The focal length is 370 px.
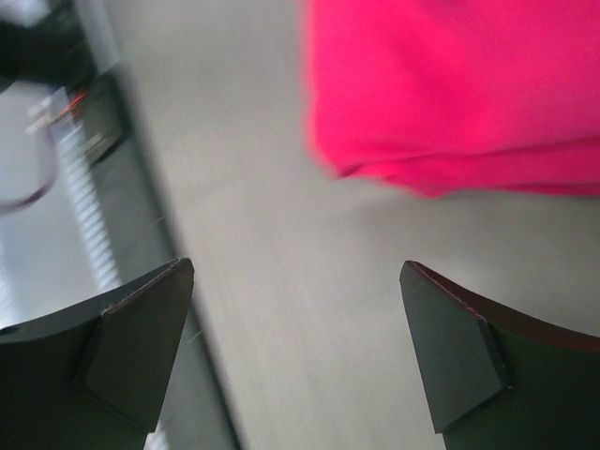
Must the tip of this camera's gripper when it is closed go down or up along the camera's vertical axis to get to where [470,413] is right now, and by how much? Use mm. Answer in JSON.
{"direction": "down", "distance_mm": 29}

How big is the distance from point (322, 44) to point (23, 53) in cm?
31.8

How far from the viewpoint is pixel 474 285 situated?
18.2 cm

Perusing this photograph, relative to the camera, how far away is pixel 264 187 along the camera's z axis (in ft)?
0.811

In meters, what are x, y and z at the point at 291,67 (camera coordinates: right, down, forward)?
(-0.006, -0.096, 0.224)

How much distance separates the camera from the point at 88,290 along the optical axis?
393 millimetres

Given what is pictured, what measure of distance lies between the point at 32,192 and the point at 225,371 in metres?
0.343

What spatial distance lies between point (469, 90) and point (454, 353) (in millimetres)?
87

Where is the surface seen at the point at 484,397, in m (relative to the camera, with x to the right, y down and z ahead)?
(0.042, 0.040, 0.084)

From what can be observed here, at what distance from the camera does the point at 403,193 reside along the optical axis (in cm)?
19.6

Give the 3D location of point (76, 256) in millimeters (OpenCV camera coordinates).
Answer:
(-247, 35, 399)

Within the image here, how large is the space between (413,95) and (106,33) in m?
0.312

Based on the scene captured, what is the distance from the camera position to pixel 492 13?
5.06 inches

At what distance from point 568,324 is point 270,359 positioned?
183 millimetres

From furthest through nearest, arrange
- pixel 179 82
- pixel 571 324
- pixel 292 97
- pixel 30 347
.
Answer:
pixel 179 82 > pixel 292 97 > pixel 571 324 > pixel 30 347

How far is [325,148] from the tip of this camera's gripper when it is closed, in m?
0.058

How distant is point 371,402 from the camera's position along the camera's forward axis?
0.732 ft

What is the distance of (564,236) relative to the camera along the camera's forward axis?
0.159m

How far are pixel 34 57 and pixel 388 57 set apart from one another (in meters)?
0.351

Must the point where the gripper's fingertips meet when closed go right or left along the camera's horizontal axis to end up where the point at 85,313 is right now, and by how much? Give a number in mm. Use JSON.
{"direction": "left", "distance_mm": 49}

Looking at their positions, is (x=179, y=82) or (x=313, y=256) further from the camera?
(x=179, y=82)

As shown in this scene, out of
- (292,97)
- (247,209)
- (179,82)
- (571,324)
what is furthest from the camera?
(179,82)

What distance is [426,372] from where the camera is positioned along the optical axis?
122 millimetres

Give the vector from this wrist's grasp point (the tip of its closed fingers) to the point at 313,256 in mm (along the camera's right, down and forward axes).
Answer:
(10, 2, 83)

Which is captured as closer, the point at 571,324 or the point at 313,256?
the point at 571,324

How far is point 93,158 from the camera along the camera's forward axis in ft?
1.177

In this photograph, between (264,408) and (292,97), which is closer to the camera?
(292,97)
